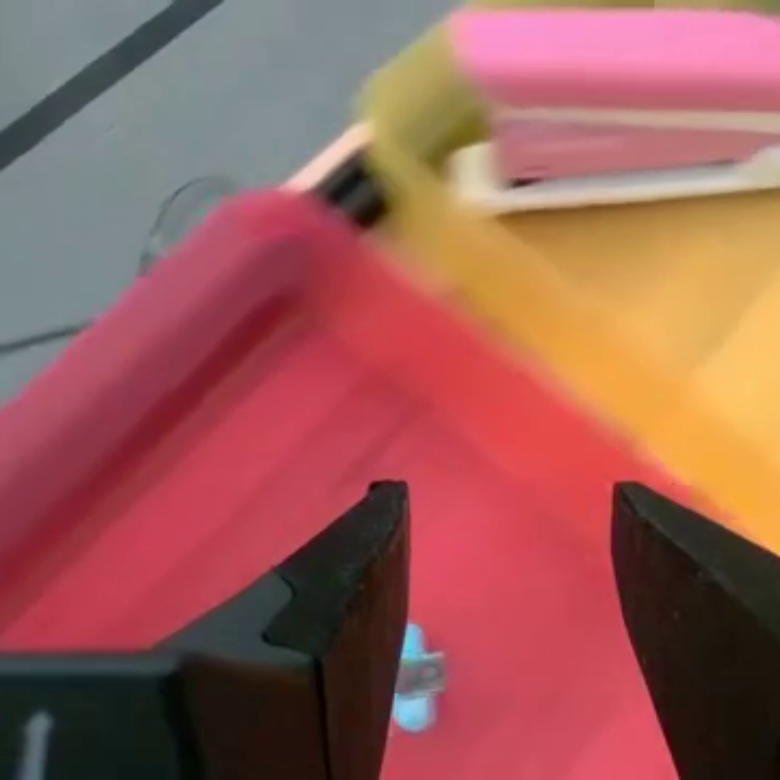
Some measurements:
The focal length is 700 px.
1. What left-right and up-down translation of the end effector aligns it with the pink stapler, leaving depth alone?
Right: 5.5 cm, up: 6.7 cm.
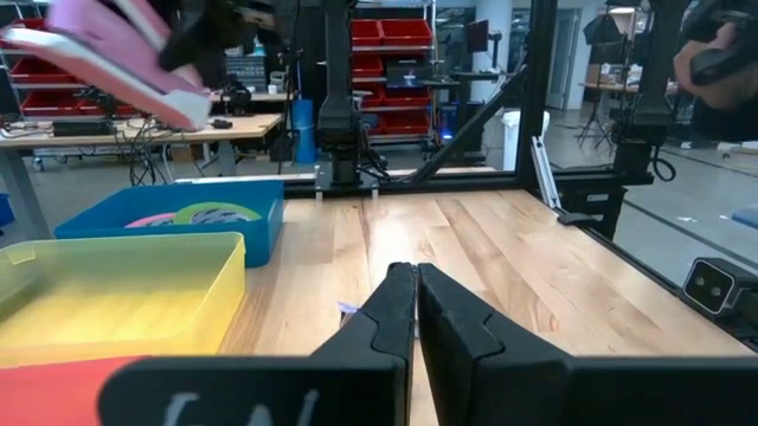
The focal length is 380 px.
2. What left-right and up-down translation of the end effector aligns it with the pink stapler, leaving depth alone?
Left: 20.4 cm, up: 7.6 cm.
